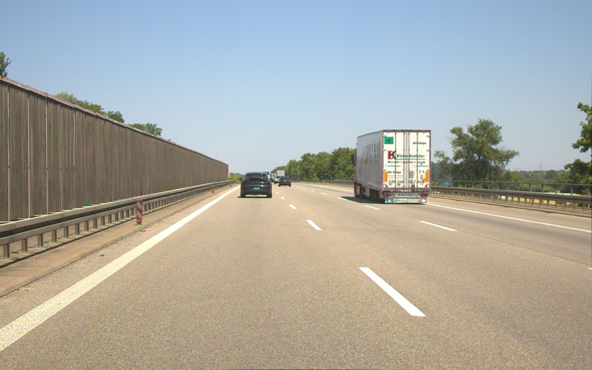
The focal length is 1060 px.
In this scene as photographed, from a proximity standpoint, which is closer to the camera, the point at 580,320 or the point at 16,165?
the point at 580,320

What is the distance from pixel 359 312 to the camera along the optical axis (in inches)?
458

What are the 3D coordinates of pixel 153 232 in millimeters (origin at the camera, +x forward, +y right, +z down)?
(26730, -3557, 1281)

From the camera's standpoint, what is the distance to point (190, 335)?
394 inches

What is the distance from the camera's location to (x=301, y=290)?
13.9 meters

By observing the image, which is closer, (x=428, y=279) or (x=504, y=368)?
(x=504, y=368)

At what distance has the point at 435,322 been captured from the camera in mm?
10823

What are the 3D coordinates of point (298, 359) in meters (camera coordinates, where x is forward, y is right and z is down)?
(8.75, 0.04, 1.47)

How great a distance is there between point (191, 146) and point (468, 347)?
6392cm

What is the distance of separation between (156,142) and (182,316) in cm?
3889

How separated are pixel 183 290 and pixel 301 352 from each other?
485 centimetres

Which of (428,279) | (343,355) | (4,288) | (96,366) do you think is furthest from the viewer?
(428,279)

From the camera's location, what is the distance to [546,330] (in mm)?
10549

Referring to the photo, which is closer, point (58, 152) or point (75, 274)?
point (75, 274)

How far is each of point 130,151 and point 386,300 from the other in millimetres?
28204

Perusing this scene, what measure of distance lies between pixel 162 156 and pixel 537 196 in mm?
18281

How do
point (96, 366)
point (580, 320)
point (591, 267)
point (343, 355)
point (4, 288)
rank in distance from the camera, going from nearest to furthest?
point (96, 366)
point (343, 355)
point (580, 320)
point (4, 288)
point (591, 267)

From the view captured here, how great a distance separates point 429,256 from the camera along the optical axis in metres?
19.7

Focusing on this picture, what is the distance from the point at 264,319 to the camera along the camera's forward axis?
11.1m

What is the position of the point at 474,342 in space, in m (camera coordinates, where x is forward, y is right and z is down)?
(9.65, 1.65, 1.46)

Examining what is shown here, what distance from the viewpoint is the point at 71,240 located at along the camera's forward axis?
71.6 ft

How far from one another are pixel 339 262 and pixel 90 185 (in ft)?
47.7

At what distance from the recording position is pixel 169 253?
1972 cm
